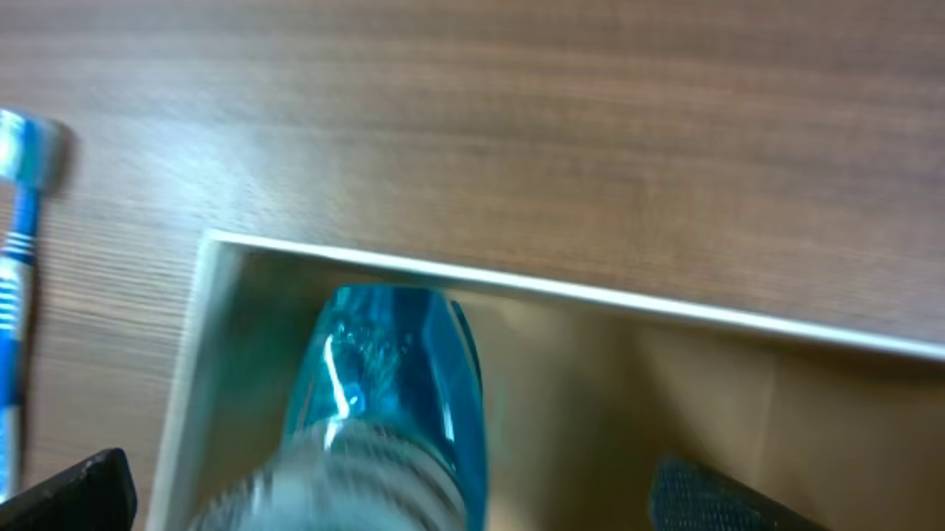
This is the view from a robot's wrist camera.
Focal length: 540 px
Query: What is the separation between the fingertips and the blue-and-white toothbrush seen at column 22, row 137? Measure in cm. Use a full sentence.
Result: The blue-and-white toothbrush seen at column 22, row 137 lies roughly 25.1 cm from the fingertips.
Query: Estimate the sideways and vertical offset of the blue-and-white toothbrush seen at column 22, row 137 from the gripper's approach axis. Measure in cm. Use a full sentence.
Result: To line the gripper up with the blue-and-white toothbrush seen at column 22, row 137 in its own frame, it should move 17.6 cm to the left and 2.8 cm up.
